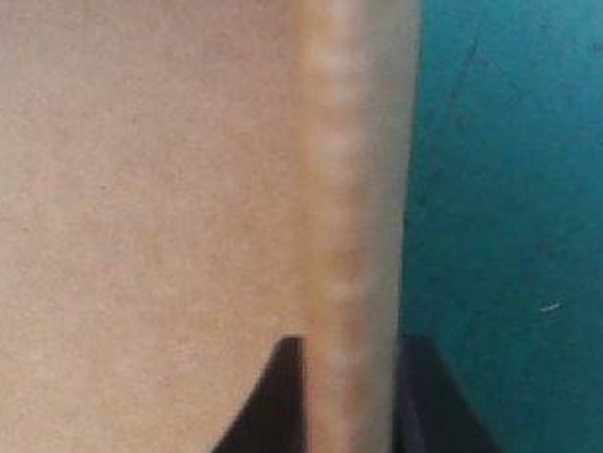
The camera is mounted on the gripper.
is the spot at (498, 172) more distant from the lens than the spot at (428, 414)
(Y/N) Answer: Y
